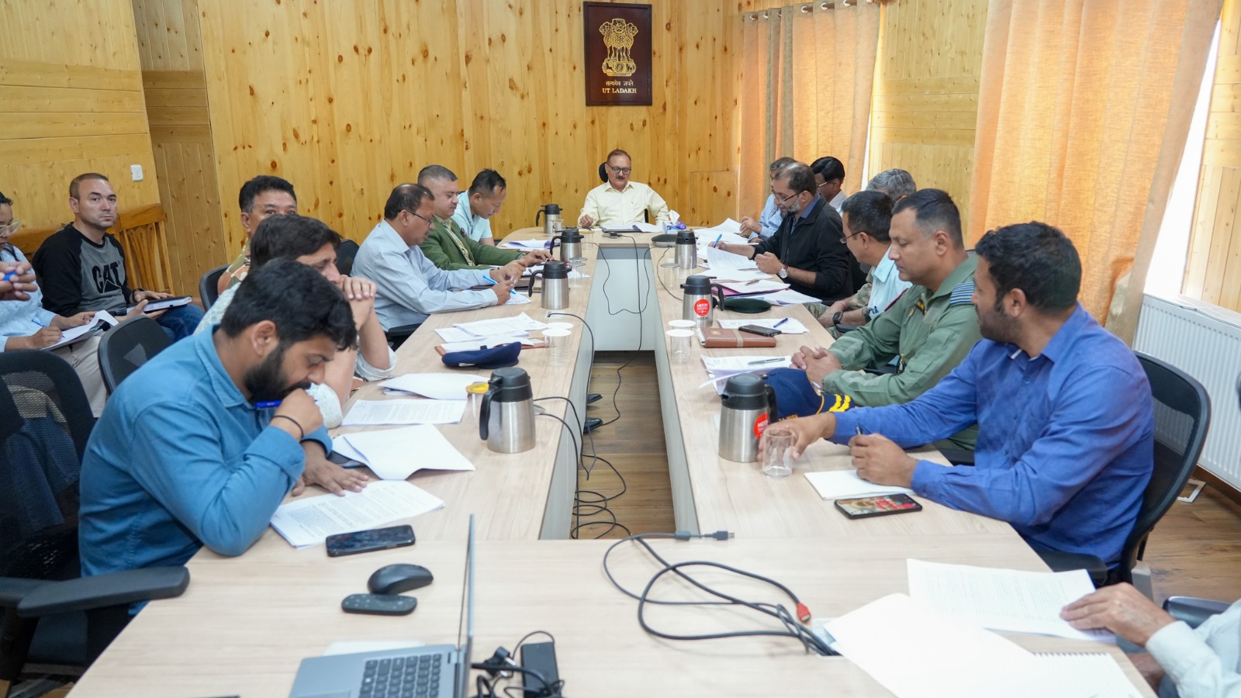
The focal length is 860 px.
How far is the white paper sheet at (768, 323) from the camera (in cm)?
325.8
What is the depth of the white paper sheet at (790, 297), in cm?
375.4
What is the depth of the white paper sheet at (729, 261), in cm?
468.0
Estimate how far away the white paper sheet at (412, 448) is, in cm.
200.8
